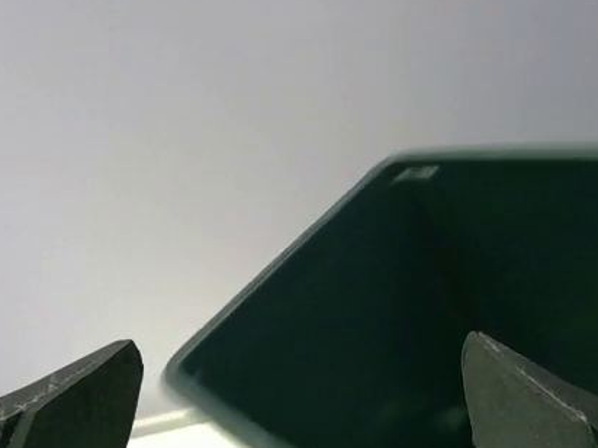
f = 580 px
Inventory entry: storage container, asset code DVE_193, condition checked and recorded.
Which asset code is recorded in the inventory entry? DVE_193
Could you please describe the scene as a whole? A dark green object resembling an open bin or box fills much of the right and lower part of the view, and its interior is deeply shadowed. Behind it is a plain, pale grey surface, with a brighter area at the lower left. Two dark, textured gripper fingers extend into the view from the bottom corners.
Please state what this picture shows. The picture shows a close, somewhat blurred view of a dark green, open container-like object against a pale background, with two gripper fingers at the lower edges.
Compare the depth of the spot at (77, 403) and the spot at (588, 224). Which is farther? spot at (588, 224)
